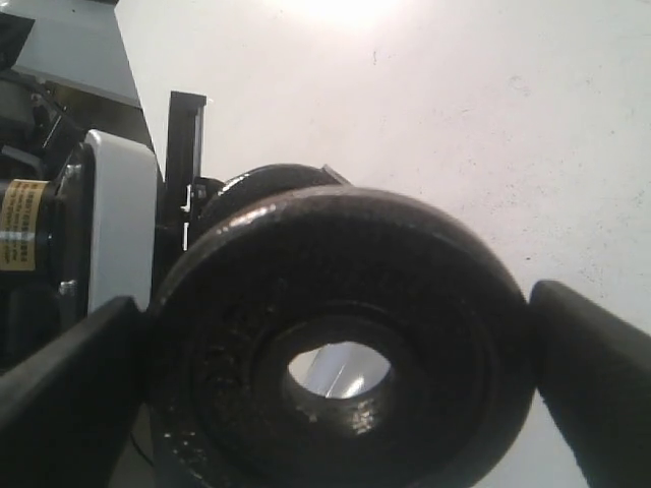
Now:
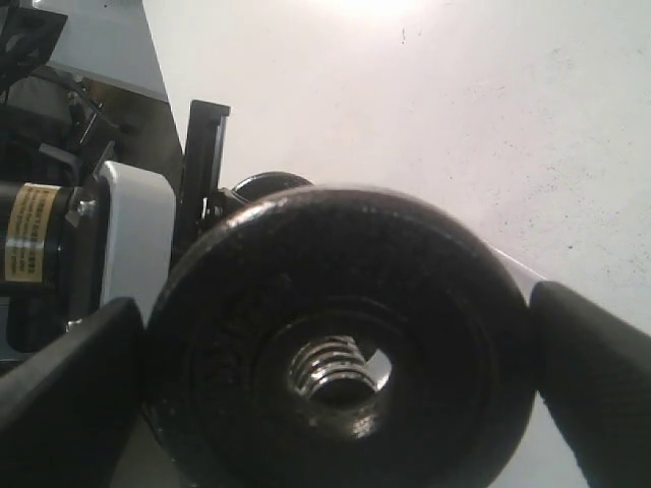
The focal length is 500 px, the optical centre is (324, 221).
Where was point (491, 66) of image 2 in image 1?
[457, 89]
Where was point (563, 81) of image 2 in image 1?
[521, 106]
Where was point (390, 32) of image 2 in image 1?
[362, 52]
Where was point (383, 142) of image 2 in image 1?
[357, 157]
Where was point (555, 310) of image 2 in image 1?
on the gripper
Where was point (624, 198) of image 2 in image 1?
[574, 215]
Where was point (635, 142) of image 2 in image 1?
[584, 164]
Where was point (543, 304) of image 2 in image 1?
on the gripper
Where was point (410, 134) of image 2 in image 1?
[382, 150]
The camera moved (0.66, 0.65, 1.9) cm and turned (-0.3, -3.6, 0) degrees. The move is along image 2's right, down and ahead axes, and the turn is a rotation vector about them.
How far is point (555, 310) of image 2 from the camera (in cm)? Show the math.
Same point in image 1: it moves with the camera, so can't triangulate
Depth by eye ≈ 9.9 cm
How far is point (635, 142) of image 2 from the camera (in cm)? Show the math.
Same point in image 1: (584, 164)
Lens distortion: small
Corrected for the turn = (584, 164) rotated by (0.3, 3.6, 0) degrees = (625, 159)
Disparity in y = 159 − 142 = 17 px
Pixels from centre = 159 − 221 = -62 px
Depth = (focal length × move down − pixels from centre × move ahead) / disparity = (500 × 0.65 − (-62) × 1.9) / 17 = (325 − (-117.8)) / 17 = 442.8 / 17 = 26.0 cm
